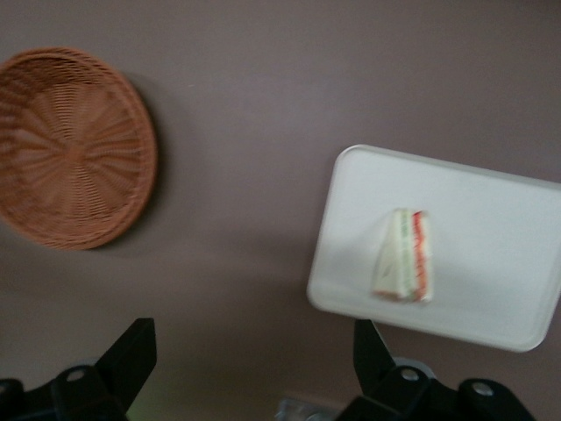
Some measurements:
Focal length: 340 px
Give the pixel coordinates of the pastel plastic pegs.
Can't see any pastel plastic pegs
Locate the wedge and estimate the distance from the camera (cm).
402,257, 49.6 centimeters
